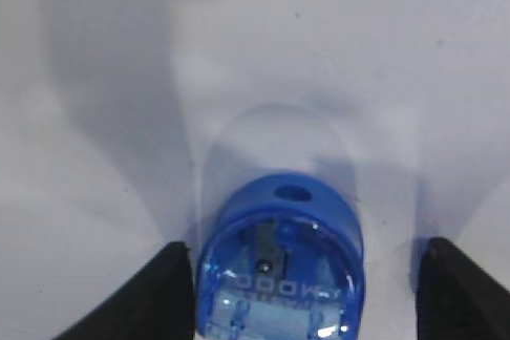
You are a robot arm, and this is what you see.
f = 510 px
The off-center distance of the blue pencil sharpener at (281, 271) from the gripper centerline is 0.4 cm to the left.
